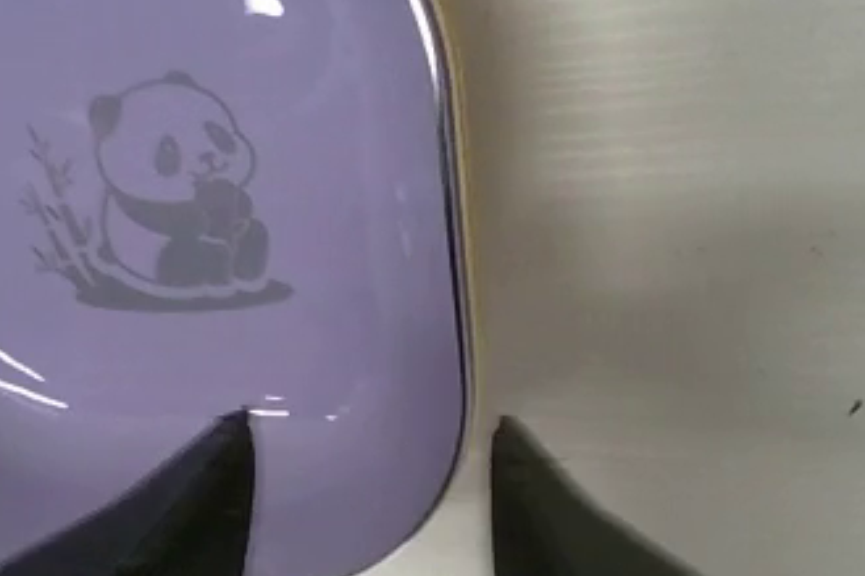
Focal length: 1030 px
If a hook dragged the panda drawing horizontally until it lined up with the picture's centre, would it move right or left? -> right
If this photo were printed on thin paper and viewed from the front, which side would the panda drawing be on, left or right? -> left
